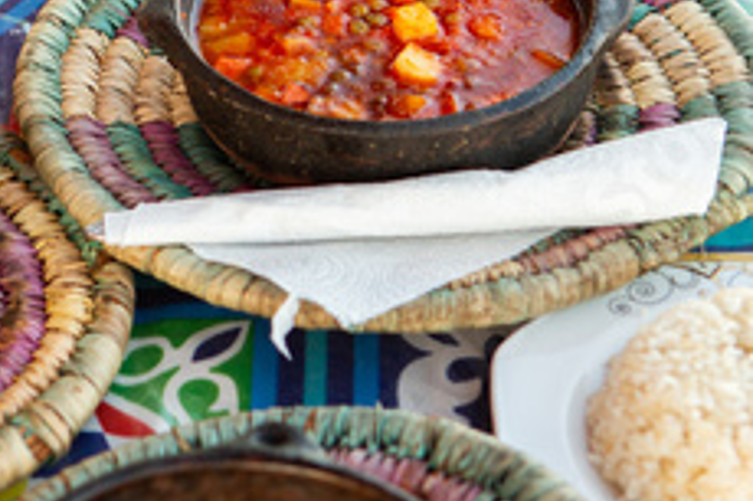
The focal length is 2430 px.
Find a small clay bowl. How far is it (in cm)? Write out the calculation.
Pixel: (381, 142)
Edge pixels: (165, 50), (623, 24)
Size in pixels = √((623 - 165)² + (50 - 24)²) = 459 px
Physical size ≈ 18.4 cm
Depth = focal length × physical size / size in pixels = 2430 × 18.4 / 459 = 97.4 cm
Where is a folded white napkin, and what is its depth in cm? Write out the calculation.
Pixel: (430, 217)
Edge pixels: (109, 243), (718, 171)
Size in pixels = √((718 - 109)² + (243 - 171)²) = 613 px
Physical size ≈ 24.1 cm
Depth = focal length × physical size / size in pixels = 2430 × 24.1 / 613 = 95.5 cm
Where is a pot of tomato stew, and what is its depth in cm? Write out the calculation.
Pixel: (384, 31)
Edge pixels: (155, 37), (626, 18)
Size in pixels = √((626 - 155)² + (37 - 18)²) = 471 px
Physical size ≈ 19.4 cm
Depth = focal length × physical size / size in pixels = 2430 × 19.4 / 471 = 100.1 cm
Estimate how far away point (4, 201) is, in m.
1.016
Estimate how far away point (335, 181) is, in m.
0.974
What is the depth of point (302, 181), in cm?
98.0
